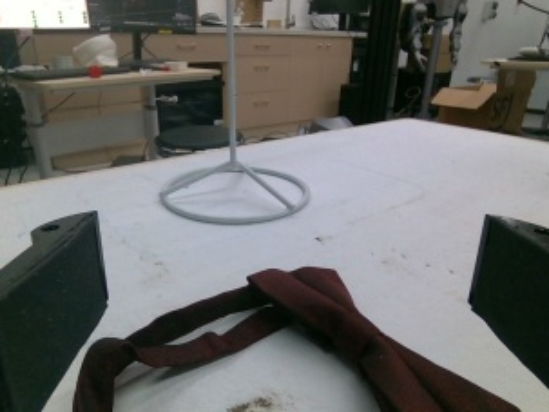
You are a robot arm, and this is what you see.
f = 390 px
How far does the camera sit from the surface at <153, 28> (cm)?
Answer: 179.8 cm
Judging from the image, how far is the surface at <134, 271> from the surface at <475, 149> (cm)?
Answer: 49.6 cm
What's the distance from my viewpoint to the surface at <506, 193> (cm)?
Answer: 39.8 cm
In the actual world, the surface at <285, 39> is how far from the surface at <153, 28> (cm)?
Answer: 142.2 cm
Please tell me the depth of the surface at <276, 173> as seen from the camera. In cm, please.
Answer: 42.0 cm
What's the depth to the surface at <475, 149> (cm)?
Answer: 55.8 cm
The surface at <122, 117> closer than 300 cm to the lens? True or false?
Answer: True
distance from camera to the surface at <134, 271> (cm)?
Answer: 24.1 cm
